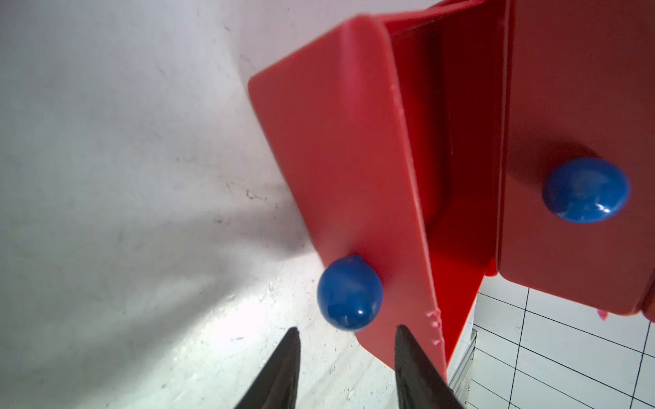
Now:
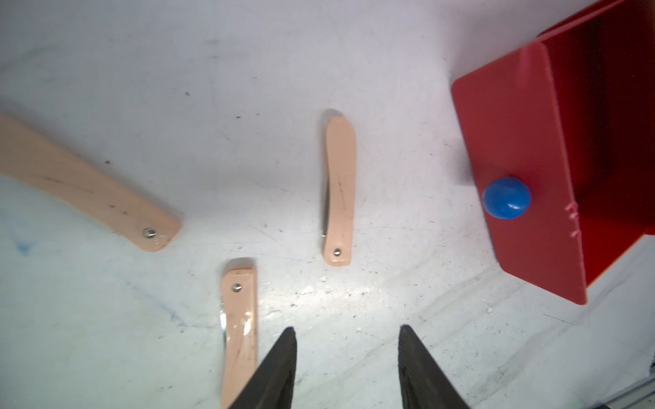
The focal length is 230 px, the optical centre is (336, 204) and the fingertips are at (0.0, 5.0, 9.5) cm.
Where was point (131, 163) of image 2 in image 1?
out of view
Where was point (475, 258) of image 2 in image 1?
[327, 346]
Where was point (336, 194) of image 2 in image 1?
out of view
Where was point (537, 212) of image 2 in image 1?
[390, 307]
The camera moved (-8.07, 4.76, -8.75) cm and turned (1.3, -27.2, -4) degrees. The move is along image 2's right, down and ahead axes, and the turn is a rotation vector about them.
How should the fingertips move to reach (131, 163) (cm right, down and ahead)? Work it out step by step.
In image 1: out of view, so can't triangulate
Estimated depth ~ 12.7 cm
Right of the camera ~ -11.4 cm
Down from the camera ~ -2.1 cm
From the fingertips = (right, down, depth) - fingertips = (-11.4, -2.1, 12.7) - (0.0, 5.0, 9.5) = (-11.4, -7.1, 3.2) cm
If I closed now, would that point be between the fingertips? no
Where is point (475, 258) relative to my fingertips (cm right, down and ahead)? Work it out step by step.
In image 1: (327, 346)
Lens distortion: small
Corrected for the turn = (327, 346) rotated by (-1.3, 27.2, 4) degrees = (432, 370)
Disparity in y = 370 - 258 = 112 px
Pixels from centre = 370 - 204 = 166 px
Depth = (focal length * move down - pixels from centre * move ahead) / disparity = (230 * 4.76 - 166 * (-8.75)) / 112 = (1094.8 - (-1452.5)) / 112 = 2547.3 / 112 = 22.7 cm
Right of the camera ~ 13.7 cm
Down from the camera ~ 5.0 cm
From the fingertips = (right, down, depth) - fingertips = (13.7, 5.0, 22.7) - (0.0, 5.0, 9.5) = (13.7, 0.0, 13.2) cm
If I closed now, would that point be between the fingertips? no
